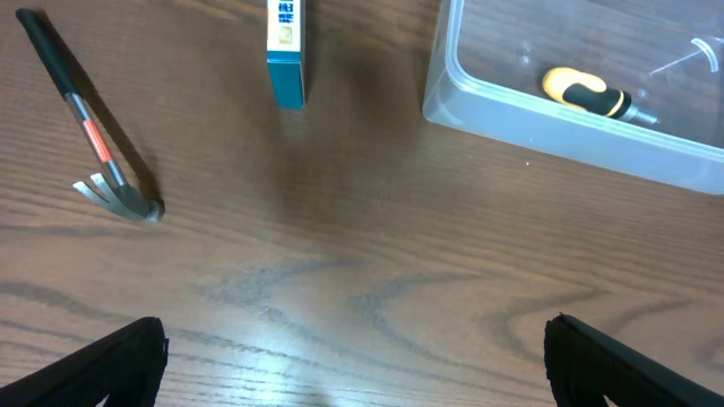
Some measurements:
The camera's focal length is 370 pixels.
gripper tip distance to the screwdriver located at (x=574, y=88) ... 29.4 centimeters.
